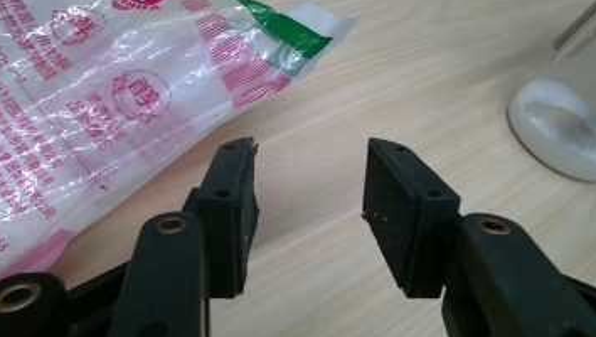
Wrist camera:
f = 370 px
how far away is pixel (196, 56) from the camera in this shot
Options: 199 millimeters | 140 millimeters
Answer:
140 millimeters
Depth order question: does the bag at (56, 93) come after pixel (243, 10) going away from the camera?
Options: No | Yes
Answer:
No
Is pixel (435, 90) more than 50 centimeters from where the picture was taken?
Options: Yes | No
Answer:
No
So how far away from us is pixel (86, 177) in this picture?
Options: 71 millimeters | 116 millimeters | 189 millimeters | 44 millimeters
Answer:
116 millimeters
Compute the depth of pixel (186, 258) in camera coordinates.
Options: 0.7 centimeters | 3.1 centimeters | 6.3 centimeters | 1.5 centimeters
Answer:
6.3 centimeters
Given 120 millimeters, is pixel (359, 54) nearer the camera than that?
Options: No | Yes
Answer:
No
